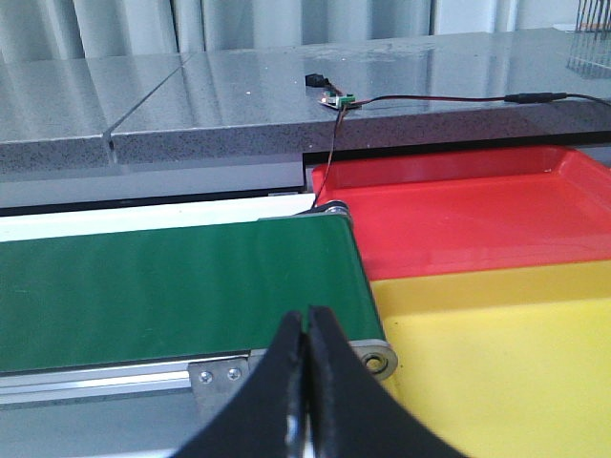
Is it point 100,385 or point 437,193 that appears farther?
point 437,193

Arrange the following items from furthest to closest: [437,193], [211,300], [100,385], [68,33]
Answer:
[68,33]
[437,193]
[211,300]
[100,385]

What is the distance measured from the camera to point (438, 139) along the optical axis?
0.562 metres

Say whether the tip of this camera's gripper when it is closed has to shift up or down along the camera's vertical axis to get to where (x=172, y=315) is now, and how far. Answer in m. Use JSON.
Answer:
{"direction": "down", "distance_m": 0.028}

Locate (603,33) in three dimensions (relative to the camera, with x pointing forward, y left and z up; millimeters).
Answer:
(997, -634, 388)

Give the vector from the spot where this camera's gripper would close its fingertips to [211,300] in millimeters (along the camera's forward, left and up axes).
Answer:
(184, 61, -20)

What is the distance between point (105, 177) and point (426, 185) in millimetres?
397

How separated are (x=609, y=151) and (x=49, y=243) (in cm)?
63.1

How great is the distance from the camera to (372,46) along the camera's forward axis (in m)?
1.019

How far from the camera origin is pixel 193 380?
26.1cm

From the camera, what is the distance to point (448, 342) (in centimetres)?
34.9

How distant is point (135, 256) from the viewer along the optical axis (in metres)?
0.353

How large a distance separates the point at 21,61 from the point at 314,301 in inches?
45.43

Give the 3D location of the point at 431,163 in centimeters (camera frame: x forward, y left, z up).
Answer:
(58.6, -16.1, 6.8)

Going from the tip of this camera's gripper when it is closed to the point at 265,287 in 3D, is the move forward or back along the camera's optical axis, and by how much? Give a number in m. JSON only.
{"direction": "forward", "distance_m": 0.193}

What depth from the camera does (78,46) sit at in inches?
44.33

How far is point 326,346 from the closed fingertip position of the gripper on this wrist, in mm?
24

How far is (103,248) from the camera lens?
366mm

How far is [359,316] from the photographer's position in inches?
10.93

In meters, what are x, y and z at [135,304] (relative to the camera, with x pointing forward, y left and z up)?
(0.301, 0.107, -0.055)

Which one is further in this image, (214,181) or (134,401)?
(214,181)

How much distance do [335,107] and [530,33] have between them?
71.5 cm

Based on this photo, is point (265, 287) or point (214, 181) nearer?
point (265, 287)

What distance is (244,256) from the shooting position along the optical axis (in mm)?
343

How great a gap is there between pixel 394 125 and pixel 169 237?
30.3 centimetres

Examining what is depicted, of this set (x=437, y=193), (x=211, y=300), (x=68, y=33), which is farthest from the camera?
(x=68, y=33)

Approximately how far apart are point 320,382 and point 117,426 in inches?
9.70
